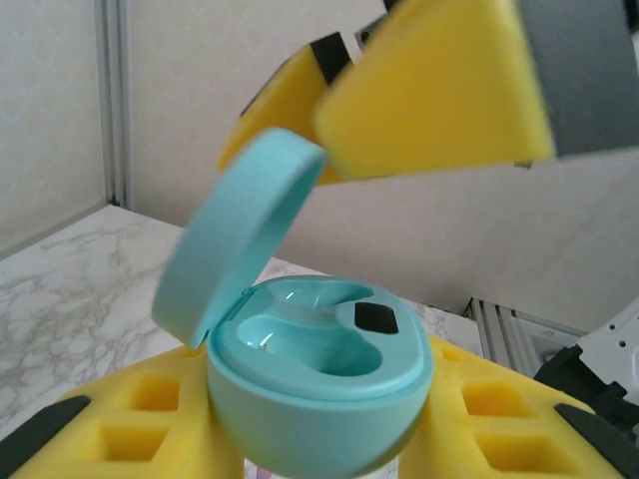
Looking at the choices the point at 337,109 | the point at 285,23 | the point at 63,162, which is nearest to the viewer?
the point at 337,109

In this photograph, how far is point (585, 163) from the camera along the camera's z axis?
57.7 centimetres

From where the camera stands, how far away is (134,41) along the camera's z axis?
0.662 metres

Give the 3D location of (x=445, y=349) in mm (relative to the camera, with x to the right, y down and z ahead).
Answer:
(26, 22, 78)

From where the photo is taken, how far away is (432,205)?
0.661 meters

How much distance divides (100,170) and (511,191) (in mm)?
741

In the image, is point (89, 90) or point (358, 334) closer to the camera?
point (358, 334)

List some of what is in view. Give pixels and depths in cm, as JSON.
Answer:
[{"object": "charging case", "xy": [319, 399], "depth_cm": 5.3}]

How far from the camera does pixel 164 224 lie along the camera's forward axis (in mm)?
720

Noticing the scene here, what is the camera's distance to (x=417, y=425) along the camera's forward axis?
0.064m

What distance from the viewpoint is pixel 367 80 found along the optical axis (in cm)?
6.6

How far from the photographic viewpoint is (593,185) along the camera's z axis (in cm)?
58.7

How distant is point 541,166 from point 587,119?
0.610 meters

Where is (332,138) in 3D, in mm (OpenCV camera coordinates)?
(3, -18, 71)

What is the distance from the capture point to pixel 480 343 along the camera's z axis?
24.08 inches

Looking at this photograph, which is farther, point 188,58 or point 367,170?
point 188,58

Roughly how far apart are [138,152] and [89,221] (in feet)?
0.545

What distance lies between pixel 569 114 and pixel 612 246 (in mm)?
703
